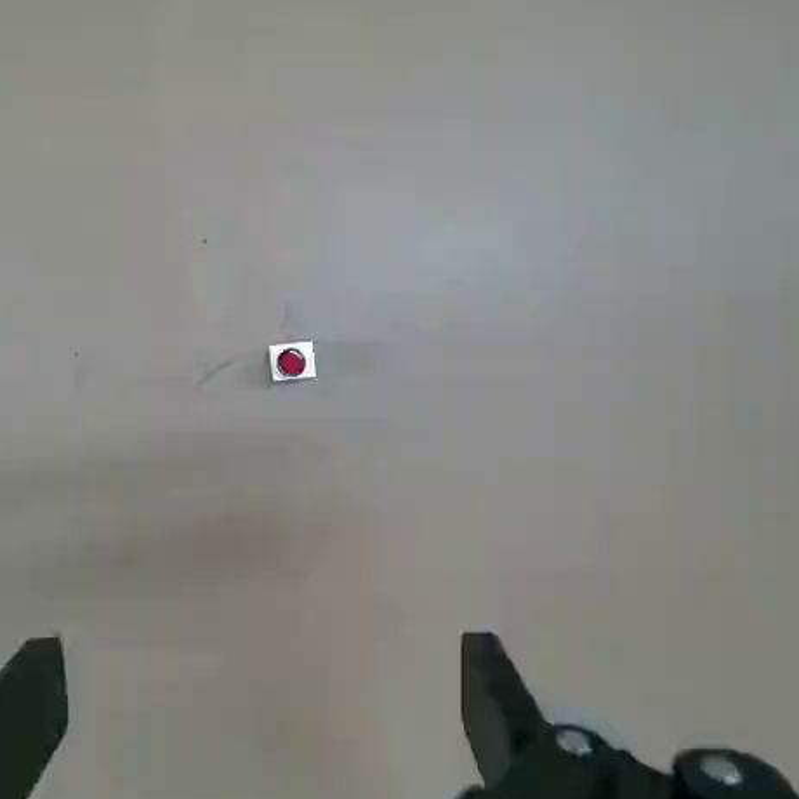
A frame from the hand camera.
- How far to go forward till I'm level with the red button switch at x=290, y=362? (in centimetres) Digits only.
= 40.3
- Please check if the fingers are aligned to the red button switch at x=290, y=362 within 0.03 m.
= Nope.
